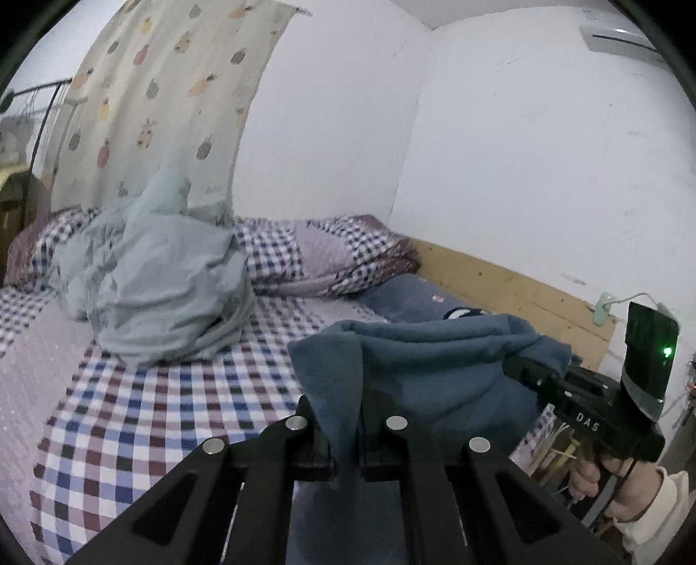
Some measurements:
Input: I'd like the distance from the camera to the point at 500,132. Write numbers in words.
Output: One hundred two centimetres.
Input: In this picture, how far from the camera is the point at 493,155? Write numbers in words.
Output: One hundred eight centimetres.
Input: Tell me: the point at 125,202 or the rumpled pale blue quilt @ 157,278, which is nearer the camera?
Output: The rumpled pale blue quilt @ 157,278.
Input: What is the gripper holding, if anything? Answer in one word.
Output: Cloth
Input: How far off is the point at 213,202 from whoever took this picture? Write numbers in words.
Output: Eighty-six centimetres.
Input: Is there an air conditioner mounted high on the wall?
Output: Yes, a white air conditioner is mounted high on the wall at the upper right.
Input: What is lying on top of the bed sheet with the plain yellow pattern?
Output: The sheet isn't plain yellow; it's checkered in blue, maroon and white.
